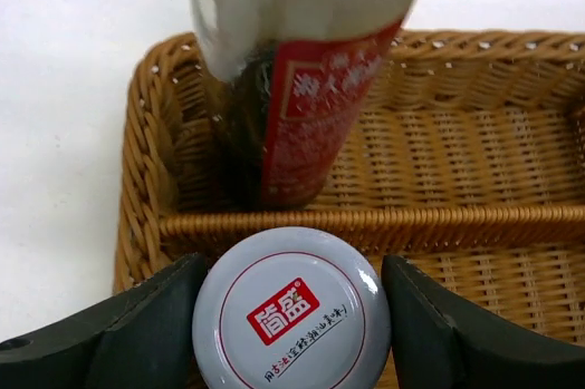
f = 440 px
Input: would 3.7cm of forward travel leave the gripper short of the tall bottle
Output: No
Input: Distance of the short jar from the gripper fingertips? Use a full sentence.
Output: Right now, the short jar is 2.9cm from the gripper tips.
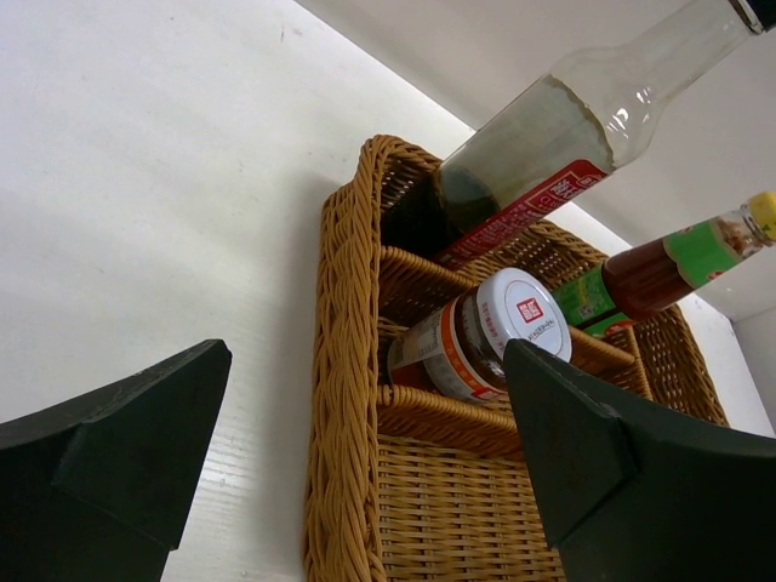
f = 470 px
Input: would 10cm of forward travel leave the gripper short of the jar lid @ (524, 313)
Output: No
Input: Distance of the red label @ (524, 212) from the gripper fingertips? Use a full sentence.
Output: Right now, the red label @ (524, 212) is 15.6cm from the gripper tips.
